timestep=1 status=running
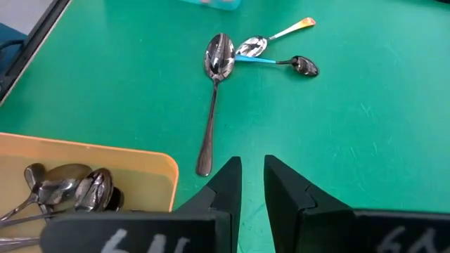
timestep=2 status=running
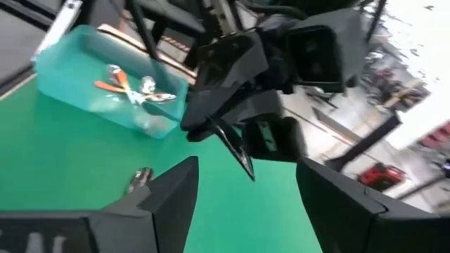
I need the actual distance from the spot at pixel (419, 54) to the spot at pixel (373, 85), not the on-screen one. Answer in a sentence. The vector from the spot at pixel (419, 54) to the spot at pixel (373, 85) has a length of 36.8 inches.
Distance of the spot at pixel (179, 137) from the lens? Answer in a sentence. Along the camera's viewing axis, the spot at pixel (179, 137) is 21.0 inches out.
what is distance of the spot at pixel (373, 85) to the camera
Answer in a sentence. Looking through the camera, the spot at pixel (373, 85) is about 198.6 inches away.
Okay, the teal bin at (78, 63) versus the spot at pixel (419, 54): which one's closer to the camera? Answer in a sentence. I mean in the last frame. Comparing the teal bin at (78, 63) with the spot at pixel (419, 54), the nearer to the camera is the teal bin at (78, 63).
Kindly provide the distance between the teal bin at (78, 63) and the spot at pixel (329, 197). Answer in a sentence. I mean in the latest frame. The straight-line distance between the teal bin at (78, 63) and the spot at pixel (329, 197) is 22.6 inches.
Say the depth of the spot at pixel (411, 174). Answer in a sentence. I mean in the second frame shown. The estimated depth of the spot at pixel (411, 174) from the camera is 158.8 inches.
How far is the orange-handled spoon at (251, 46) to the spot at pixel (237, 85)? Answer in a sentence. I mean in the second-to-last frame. The Euclidean distance from the orange-handled spoon at (251, 46) to the spot at pixel (237, 85) measures 2.8 inches.
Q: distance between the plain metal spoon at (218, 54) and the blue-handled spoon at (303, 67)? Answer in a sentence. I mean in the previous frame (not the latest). In the real scene, the plain metal spoon at (218, 54) and the blue-handled spoon at (303, 67) are separated by 5.4 inches, point to point.
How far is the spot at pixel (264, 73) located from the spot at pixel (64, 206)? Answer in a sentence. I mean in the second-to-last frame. The estimated distance from the spot at pixel (64, 206) to the spot at pixel (264, 73) is 12.2 inches.
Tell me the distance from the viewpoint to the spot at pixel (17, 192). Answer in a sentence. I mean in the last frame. The camera's distance to the spot at pixel (17, 192) comes out to 11.5 inches.
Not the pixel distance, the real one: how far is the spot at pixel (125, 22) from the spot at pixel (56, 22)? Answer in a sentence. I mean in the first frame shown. The direct distance between the spot at pixel (125, 22) and the spot at pixel (56, 22) works out to 4.0 inches.
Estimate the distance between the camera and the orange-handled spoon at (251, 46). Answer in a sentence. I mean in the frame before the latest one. The camera sees the orange-handled spoon at (251, 46) at a depth of 14.1 inches.
